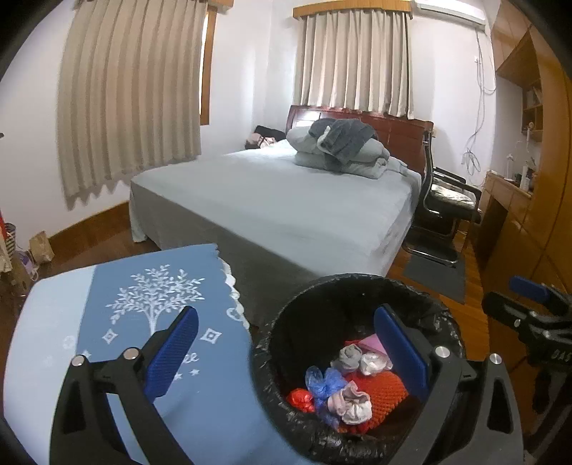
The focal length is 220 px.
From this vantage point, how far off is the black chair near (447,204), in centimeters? 119.4
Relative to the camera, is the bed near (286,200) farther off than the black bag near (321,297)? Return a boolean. true
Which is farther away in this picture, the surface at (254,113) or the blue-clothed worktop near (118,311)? surface at (254,113)
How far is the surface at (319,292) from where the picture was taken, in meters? 0.382
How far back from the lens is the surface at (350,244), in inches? 24.2
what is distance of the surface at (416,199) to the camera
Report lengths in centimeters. 157.9
